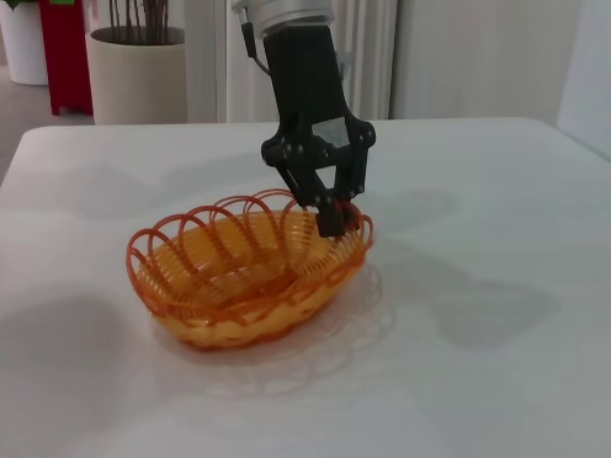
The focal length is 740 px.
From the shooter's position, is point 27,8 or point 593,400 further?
point 27,8

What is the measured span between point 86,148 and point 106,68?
179.3cm

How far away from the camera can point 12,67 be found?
12.000 feet

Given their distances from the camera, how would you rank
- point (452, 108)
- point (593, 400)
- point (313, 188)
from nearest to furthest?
point (593, 400) → point (313, 188) → point (452, 108)

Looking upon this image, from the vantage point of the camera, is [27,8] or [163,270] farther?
[27,8]

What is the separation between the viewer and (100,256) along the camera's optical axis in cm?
54.3

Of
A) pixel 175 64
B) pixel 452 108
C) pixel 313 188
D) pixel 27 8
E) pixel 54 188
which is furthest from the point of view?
pixel 27 8

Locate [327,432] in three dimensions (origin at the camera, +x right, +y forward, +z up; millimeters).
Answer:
(11, 374, -103)

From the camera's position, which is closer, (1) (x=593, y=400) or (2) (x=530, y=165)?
(1) (x=593, y=400)

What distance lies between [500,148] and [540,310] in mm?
341

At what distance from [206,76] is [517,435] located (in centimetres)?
179.2

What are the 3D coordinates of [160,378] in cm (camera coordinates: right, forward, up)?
(-8.0, 41.3, -8.3)

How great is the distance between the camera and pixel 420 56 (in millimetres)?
1731

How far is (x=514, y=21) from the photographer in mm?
1236

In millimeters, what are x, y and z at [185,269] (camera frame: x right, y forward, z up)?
(-81, 504, -27)

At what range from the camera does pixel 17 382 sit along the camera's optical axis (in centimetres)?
40.7

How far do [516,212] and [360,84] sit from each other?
4.425 ft

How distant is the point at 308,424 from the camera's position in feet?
1.245

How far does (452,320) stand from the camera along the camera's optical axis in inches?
18.68

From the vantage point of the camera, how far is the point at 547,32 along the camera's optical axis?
1.122 m

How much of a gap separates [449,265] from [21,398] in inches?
11.83

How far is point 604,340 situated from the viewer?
1.505 feet

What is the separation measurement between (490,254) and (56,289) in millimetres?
312
